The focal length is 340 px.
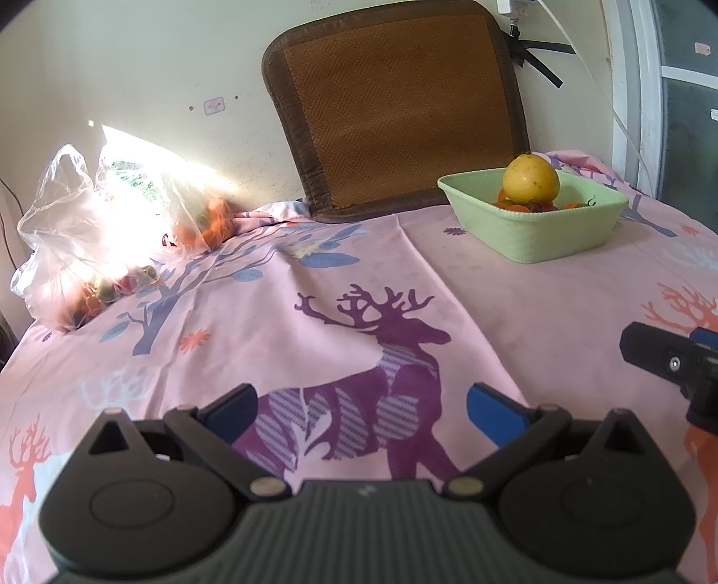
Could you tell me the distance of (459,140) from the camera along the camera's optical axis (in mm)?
472

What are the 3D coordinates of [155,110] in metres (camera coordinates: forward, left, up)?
(0.392, 0.346, 0.323)

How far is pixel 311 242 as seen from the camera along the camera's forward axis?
393 mm

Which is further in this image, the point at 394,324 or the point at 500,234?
the point at 500,234

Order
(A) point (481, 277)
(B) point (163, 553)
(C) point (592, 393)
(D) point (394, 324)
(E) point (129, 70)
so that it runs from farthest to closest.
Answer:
(E) point (129, 70) > (A) point (481, 277) > (D) point (394, 324) > (C) point (592, 393) > (B) point (163, 553)

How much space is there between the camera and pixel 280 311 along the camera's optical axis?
10.79 inches

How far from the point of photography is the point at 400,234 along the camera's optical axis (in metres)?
0.36

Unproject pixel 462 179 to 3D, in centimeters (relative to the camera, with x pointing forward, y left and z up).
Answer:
(37.1, -11.6, 15.6)

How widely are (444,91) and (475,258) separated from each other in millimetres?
317

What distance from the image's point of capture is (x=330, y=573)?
0.04 meters

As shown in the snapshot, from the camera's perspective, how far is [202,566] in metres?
0.04

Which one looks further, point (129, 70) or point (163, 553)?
point (129, 70)

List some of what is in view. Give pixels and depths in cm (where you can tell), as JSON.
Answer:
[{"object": "clear plastic bag", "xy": [90, 234]}, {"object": "brown woven mat", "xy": [399, 112], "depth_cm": 44.4}, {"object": "light green basket", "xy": [530, 234], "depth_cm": 24.8}, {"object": "large yellow fruit", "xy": [531, 179], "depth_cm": 28.9}]

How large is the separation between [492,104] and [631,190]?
0.30m

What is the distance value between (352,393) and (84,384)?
0.27m

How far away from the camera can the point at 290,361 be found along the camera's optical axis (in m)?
0.22

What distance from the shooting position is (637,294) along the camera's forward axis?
214 millimetres

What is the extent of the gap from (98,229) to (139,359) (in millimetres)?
236
